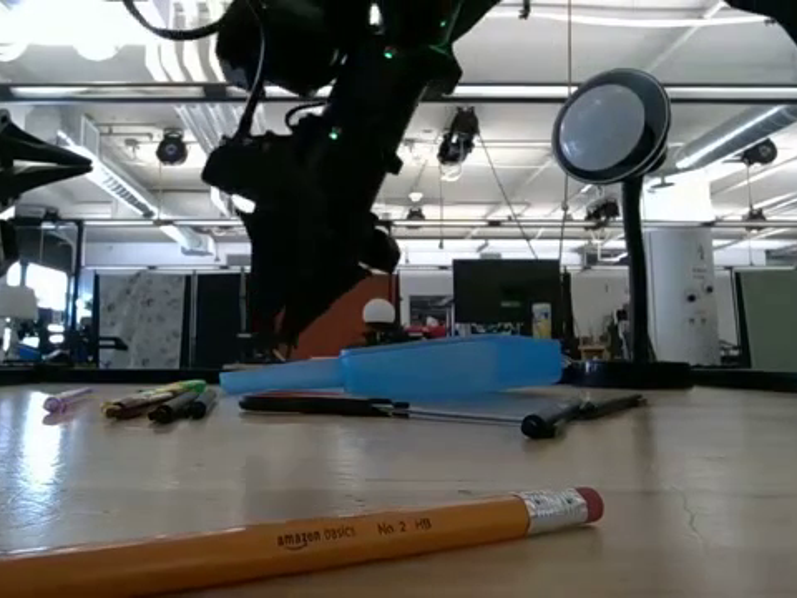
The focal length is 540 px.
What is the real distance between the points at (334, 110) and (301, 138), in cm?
2.8
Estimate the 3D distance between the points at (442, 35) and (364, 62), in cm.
7.6
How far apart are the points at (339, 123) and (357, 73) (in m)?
0.033
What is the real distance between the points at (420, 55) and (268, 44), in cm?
9.7
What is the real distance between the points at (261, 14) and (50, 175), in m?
0.213
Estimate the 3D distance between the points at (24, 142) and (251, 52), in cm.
21.5
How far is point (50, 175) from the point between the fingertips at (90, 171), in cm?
3.0
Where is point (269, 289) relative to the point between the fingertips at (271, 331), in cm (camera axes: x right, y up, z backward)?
0.3, 2.8, 3.2
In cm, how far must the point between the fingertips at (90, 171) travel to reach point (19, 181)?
5.2
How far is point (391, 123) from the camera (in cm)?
34.5
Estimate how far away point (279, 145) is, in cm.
36.2
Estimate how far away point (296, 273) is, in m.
0.327
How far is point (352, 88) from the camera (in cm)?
34.0
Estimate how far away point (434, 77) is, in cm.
36.1
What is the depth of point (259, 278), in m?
0.343
